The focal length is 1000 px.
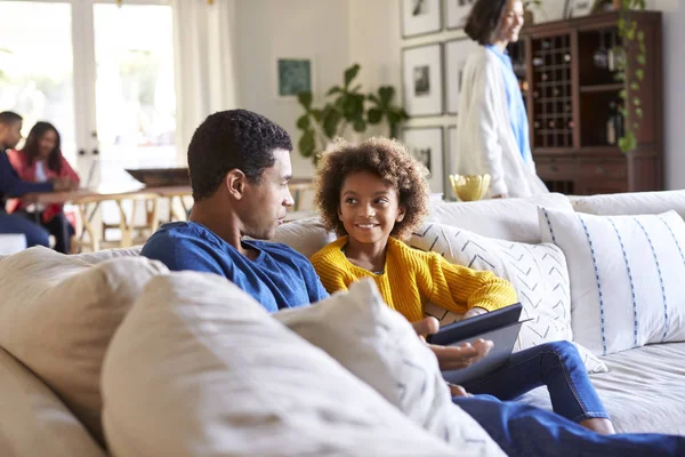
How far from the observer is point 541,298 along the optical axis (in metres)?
2.76

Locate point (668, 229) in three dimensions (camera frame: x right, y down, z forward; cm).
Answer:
(101, 0, 311)

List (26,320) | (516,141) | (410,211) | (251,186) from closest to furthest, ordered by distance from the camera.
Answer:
(26,320) → (251,186) → (410,211) → (516,141)

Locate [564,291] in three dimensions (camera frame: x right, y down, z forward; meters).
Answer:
(0.64, 0.18, 2.87)

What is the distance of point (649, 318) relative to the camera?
2.94 m

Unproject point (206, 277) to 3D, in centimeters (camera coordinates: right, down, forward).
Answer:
(-15, 5, 111)

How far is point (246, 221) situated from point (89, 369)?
2.68ft

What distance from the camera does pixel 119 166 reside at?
867cm

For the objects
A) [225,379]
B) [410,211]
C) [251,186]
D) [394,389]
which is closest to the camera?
[225,379]

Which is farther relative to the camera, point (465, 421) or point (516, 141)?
point (516, 141)

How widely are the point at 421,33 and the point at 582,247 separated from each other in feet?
19.5

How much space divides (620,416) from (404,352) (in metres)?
1.28

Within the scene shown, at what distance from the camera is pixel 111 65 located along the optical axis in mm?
8578

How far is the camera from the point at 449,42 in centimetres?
837

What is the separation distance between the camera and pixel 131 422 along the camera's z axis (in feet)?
3.07

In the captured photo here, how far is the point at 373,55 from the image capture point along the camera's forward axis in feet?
30.6

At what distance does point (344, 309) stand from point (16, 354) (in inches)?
22.5

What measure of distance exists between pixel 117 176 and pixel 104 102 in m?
0.65

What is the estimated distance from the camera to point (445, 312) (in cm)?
256

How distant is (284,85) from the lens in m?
9.23

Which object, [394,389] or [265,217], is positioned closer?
[394,389]

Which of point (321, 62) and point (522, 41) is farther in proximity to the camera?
point (321, 62)

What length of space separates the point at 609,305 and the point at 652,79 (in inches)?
147
